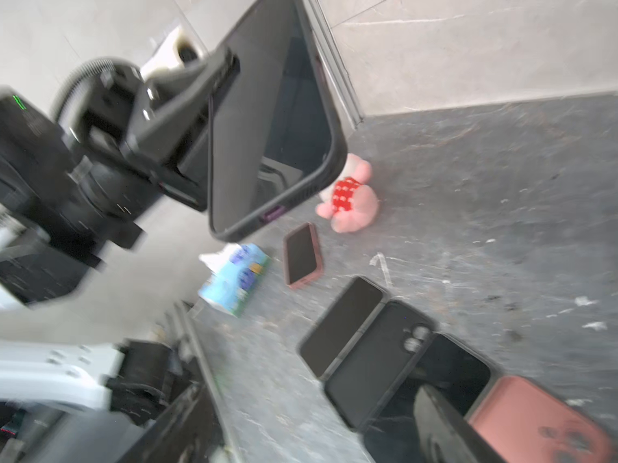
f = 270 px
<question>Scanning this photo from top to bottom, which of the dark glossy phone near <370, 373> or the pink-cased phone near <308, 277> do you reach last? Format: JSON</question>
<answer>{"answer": "the dark glossy phone"}</answer>
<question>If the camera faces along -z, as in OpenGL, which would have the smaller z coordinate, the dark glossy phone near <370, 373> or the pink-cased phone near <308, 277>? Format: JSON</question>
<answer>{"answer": "the pink-cased phone"}</answer>
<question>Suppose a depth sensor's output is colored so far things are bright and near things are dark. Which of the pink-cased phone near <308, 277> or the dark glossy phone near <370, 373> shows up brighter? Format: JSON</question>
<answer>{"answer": "the pink-cased phone"}</answer>
